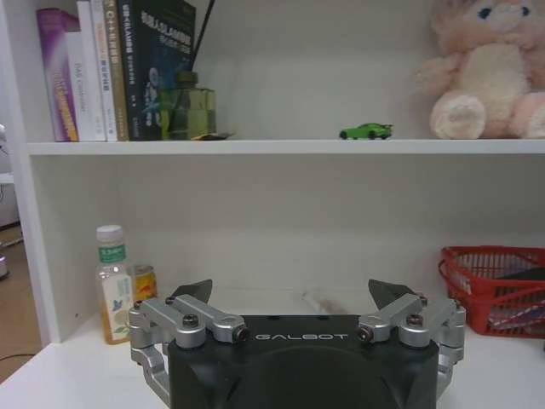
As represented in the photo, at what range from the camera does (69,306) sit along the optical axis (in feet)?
1.968

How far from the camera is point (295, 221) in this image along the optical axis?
743mm

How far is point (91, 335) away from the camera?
23.71 inches

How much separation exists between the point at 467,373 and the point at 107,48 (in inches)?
29.21

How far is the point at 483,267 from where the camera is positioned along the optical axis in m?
0.712

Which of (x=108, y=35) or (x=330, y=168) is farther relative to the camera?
(x=330, y=168)

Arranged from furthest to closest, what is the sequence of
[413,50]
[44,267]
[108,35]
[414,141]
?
[413,50] > [44,267] > [108,35] > [414,141]

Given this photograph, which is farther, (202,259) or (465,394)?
(202,259)

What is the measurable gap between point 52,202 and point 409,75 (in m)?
0.694

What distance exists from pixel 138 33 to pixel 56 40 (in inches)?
5.26

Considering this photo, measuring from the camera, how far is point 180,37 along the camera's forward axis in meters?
0.632

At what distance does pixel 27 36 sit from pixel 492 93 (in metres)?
0.721

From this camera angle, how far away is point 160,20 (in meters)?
0.568

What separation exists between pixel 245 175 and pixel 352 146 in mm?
315

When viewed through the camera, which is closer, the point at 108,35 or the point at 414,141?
the point at 414,141

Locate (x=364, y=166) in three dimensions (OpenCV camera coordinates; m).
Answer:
(0.192, -0.088, 0.703)

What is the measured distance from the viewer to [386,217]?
724mm

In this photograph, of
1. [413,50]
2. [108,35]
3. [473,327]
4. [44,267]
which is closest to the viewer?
[108,35]

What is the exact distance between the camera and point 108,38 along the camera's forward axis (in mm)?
512

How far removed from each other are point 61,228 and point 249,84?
0.445m

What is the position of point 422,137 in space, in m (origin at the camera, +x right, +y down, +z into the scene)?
(0.304, -0.145, 0.680)

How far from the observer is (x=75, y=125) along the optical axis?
0.554 meters

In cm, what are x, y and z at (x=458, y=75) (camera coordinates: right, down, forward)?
(31.0, -22.3, 55.6)
